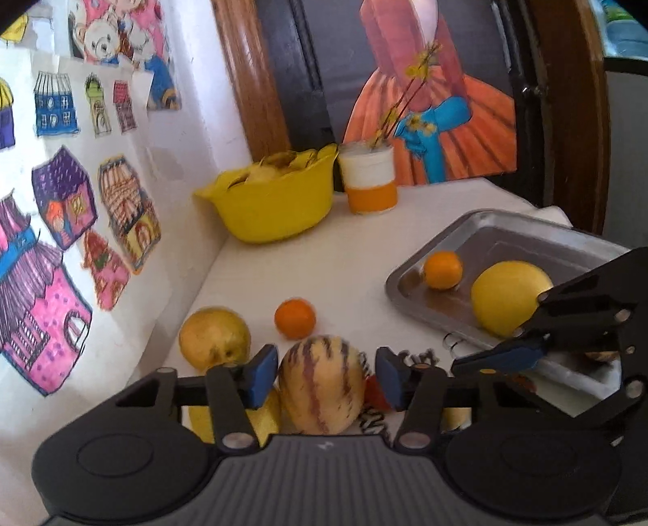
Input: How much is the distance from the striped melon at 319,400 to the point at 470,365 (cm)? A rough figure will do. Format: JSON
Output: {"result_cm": 9}
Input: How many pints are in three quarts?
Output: Six pints.
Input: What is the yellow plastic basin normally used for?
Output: It is normally used for holding, washing or carrying things such as fruit.
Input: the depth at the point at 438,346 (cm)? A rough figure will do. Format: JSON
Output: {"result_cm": 20}
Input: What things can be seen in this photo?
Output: A yellow container, a white and orange pot with dried stems, a metal tray, various fruits, wall pictures and a black gripper are in view.
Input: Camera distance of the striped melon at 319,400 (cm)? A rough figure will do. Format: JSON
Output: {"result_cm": 13}
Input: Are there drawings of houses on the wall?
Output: Yes, several colourful ones.
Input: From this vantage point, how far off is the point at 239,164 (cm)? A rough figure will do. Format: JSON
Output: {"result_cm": 53}
